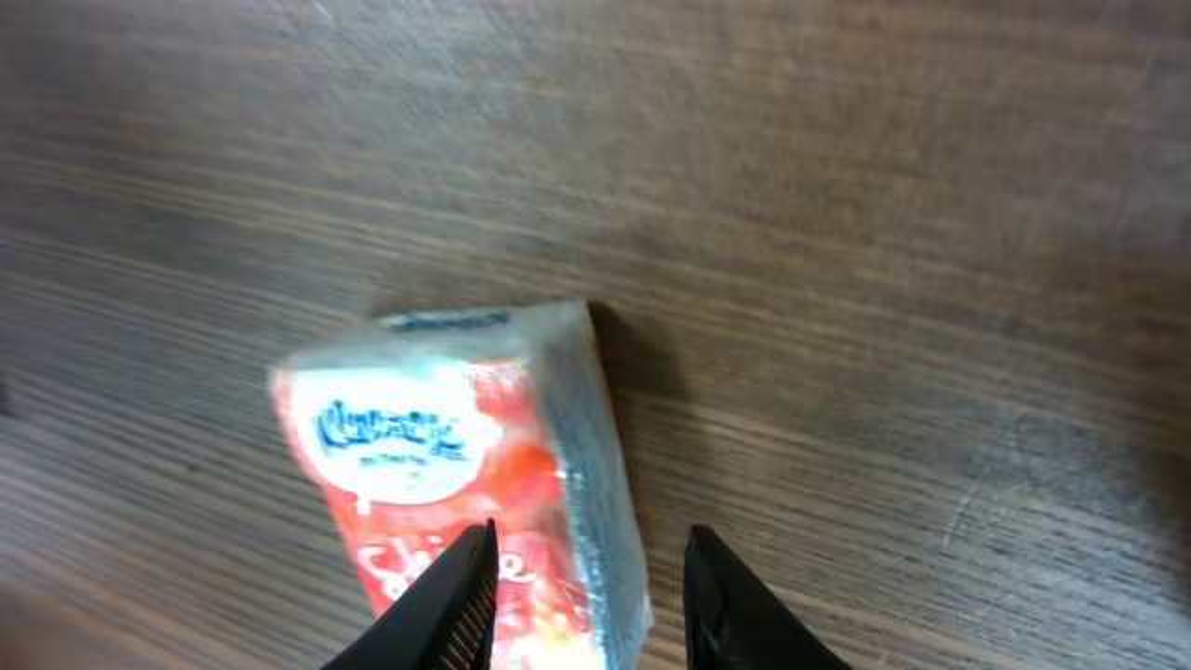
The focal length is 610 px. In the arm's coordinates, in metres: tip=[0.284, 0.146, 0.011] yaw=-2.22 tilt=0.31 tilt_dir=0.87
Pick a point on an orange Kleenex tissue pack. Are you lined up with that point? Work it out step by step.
Orange Kleenex tissue pack: pixel (443, 410)
Spot straight below the gripper: (600, 528)
Error right in the picture ≈ -0.025 m
Error up in the picture ≈ 0.021 m
Picture right, in the arm's axes = (cos(yaw), sin(yaw)) = (cos(-2.22), sin(-2.22)) = (-0.605, -0.797)
Picture up, in the arm's axes = (-sin(yaw), cos(yaw)) = (0.797, -0.605)
Move = error right × picture right + error up × picture up = -0.025 × (-0.605, -0.797) + 0.021 × (0.797, -0.605) = (0.032, 0.007) m
New position = tip + move = (0.284, 0.146) + (0.032, 0.007) = (0.316, 0.153) m
Distance to move = √(0.032² + 0.007²) = 0.033 m
Lined up (within 0.02 m)? 0.033 ≥ 0.02, so no
